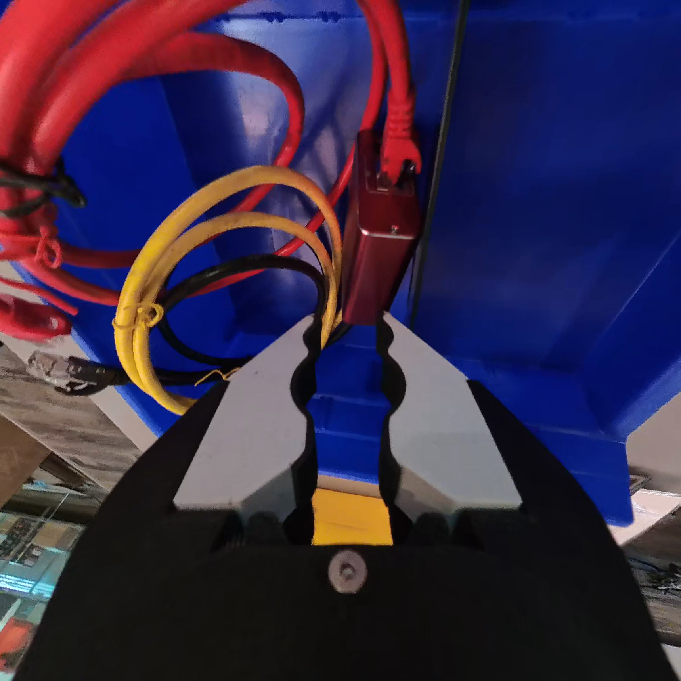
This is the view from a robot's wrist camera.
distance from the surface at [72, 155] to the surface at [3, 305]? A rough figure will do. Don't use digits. seven centimetres
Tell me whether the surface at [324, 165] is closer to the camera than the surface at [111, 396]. yes
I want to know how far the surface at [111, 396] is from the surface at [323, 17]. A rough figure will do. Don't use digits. forty-five centimetres
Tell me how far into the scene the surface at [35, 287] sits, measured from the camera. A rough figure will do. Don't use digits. twelve centimetres
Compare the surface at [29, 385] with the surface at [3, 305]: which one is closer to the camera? the surface at [3, 305]
